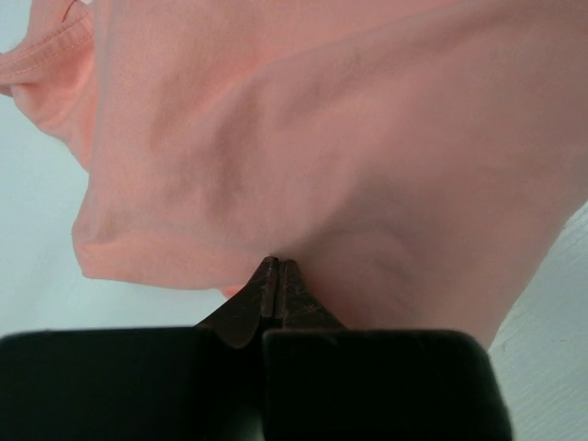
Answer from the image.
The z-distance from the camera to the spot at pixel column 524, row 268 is 13.9 cm.
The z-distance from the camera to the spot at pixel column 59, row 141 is 20.7 cm.
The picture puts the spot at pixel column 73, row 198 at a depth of 21.0 cm.
